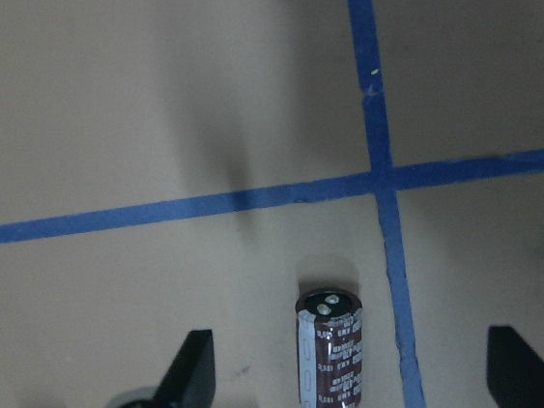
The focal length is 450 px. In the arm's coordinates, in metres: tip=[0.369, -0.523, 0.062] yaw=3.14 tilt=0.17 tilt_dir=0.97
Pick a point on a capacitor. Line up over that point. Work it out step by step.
Capacitor: at (329, 345)
Where the gripper would land: (348, 266)
Error right in the picture: about -0.008 m
Error up in the picture: about -0.027 m
Picture right, in the arm's axes = (cos(yaw), sin(yaw)) = (cos(3.14), sin(3.14)) = (-1.000, 0.002)
Picture up, in the arm's axes = (-sin(yaw), cos(yaw)) = (-0.002, -1.000)
Move = error right * picture right + error up * picture up = -0.008 * (-1.000, 0.002) + (-0.027) * (-0.002, -1.000) = (0.008, 0.027) m
New position = tip + move = (0.369, -0.523) + (0.008, 0.027) = (0.377, -0.496) m
Length of the move = sqrt(0.008^2 + 0.027^2) = 0.028 m
Lined up before moving (within 0.02 m)? 0.028 >= 0.02, so no
